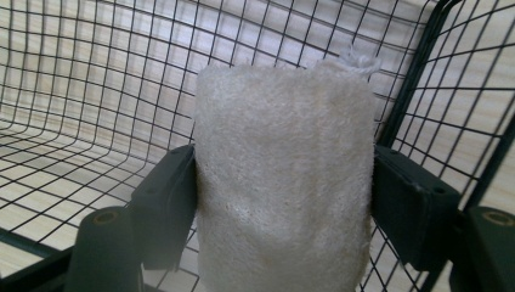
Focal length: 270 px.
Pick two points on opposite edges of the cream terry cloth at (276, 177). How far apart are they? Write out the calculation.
True span ≈ 5.5 cm
Edge pixels: (198, 177), (371, 177)
Span in the image = 371 - 198 = 173 px
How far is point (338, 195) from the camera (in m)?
0.078
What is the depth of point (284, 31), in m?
0.143
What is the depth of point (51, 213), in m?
0.199
